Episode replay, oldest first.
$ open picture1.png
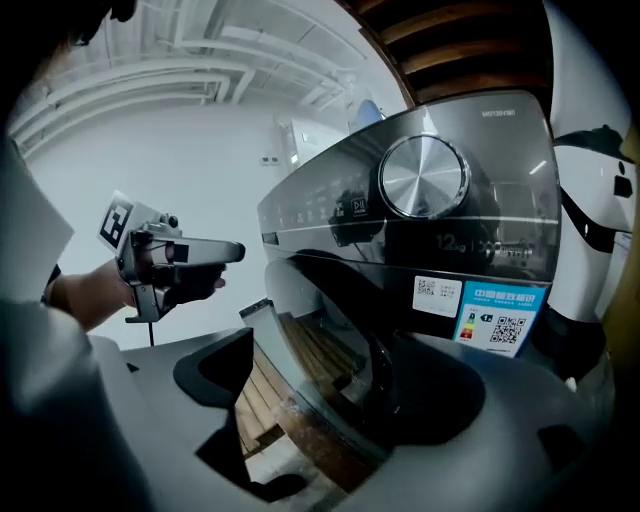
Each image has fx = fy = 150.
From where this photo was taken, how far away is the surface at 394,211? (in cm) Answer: 11.3 centimetres.
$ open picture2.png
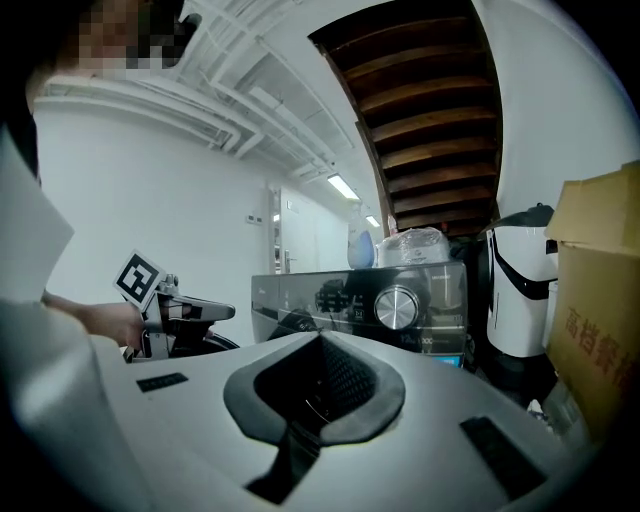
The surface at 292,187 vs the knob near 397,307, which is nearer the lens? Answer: The knob near 397,307.
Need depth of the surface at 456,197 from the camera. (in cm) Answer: 122.1 centimetres.
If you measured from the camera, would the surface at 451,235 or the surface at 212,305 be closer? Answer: The surface at 212,305.
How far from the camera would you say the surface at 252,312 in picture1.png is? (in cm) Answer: 138.9 centimetres.
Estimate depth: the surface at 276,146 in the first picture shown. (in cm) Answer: 143.0 centimetres.
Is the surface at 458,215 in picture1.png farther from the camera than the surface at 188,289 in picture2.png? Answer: Nope.
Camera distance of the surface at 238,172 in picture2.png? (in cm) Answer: 147.2 centimetres.
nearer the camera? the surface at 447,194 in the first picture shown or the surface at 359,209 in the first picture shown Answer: The surface at 447,194 in the first picture shown.
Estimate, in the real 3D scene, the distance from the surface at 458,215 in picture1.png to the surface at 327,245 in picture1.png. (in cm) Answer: 14.2 centimetres.
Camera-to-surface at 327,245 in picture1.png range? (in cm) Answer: 19.2 centimetres.
